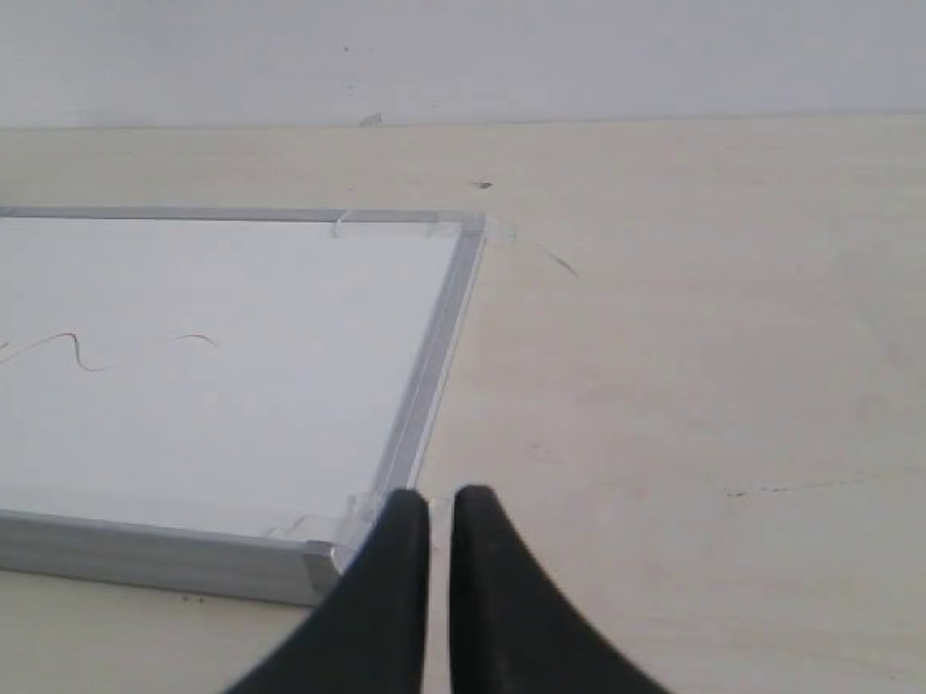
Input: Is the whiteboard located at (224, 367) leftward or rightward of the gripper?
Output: left
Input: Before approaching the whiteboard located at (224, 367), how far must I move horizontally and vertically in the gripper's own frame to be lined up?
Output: 10.7 centimeters left, 8.0 centimeters down
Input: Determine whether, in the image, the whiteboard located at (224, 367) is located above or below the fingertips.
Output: above
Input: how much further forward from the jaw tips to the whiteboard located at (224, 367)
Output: ~26.2 centimeters
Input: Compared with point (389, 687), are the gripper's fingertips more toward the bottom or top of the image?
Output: top
